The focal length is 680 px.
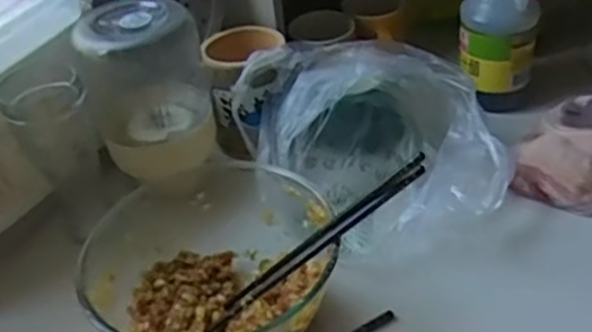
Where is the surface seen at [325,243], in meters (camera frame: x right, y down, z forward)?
(0.023, 0.060, 0.527)

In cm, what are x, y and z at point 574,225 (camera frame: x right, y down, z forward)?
(27.1, 5.8, 64.8)

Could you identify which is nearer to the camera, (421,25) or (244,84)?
(244,84)

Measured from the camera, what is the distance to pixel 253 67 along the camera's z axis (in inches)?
27.70

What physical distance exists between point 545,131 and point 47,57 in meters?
0.484

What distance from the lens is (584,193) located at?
2.103 feet

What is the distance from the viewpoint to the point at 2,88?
0.609 meters

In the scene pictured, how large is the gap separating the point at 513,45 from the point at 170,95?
1.242ft

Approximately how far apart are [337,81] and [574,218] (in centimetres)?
26.8

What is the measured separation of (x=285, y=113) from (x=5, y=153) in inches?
10.34

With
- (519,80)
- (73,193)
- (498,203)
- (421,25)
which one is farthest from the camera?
(421,25)

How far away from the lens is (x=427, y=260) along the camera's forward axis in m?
0.624

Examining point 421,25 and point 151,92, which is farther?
point 421,25

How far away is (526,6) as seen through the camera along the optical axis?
734mm

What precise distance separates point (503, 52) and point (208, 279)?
0.415 meters

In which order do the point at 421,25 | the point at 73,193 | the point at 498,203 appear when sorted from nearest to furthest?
the point at 498,203 → the point at 73,193 → the point at 421,25

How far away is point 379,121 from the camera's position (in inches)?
28.10

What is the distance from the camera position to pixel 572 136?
66.8 cm

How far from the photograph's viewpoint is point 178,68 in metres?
0.673

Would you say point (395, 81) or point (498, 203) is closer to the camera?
point (498, 203)

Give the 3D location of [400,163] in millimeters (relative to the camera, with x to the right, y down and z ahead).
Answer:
(111, -3, 716)

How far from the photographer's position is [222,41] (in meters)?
0.798

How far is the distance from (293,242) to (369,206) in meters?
0.126
